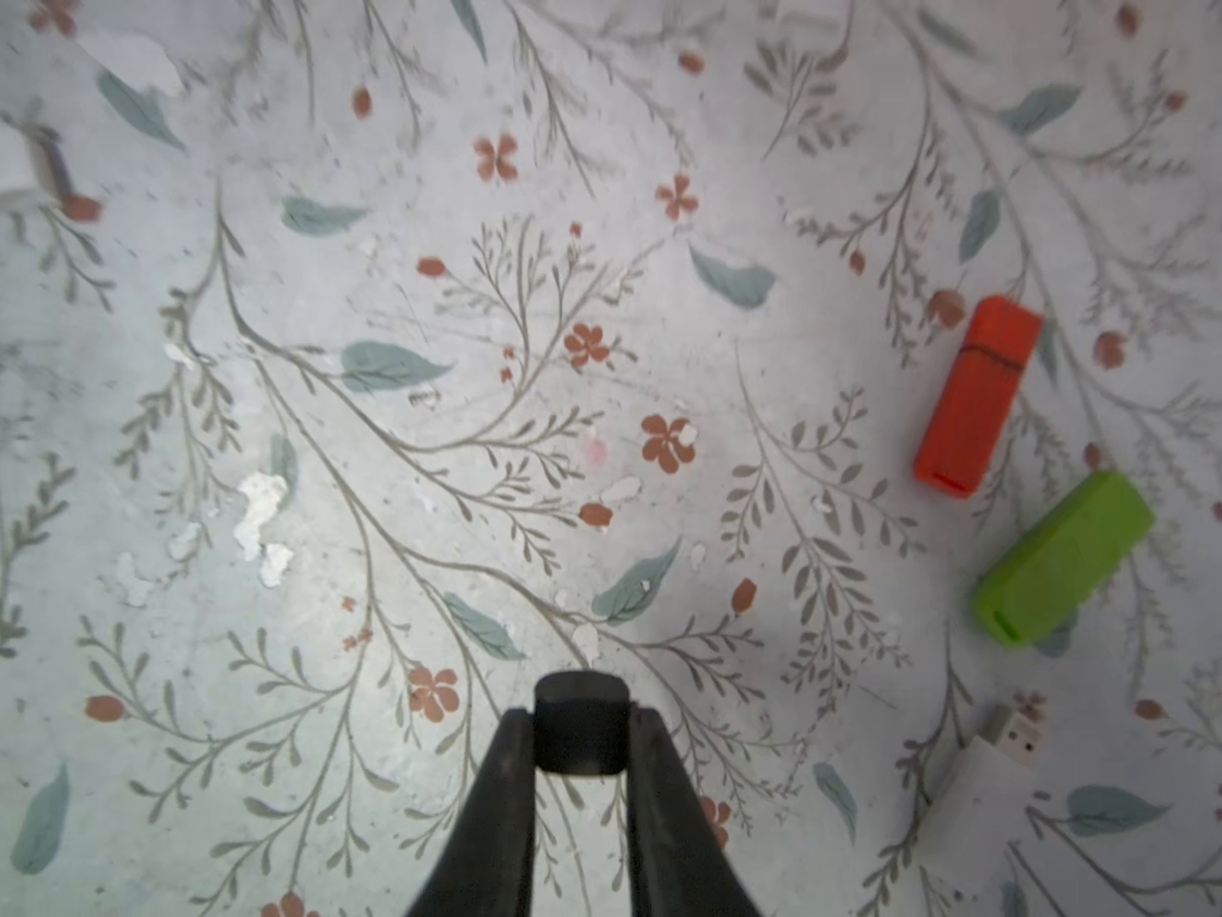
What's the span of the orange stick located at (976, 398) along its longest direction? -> 5.6 centimetres.
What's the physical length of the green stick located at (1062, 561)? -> 6.0 centimetres.
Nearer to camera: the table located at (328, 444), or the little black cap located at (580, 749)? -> The little black cap.
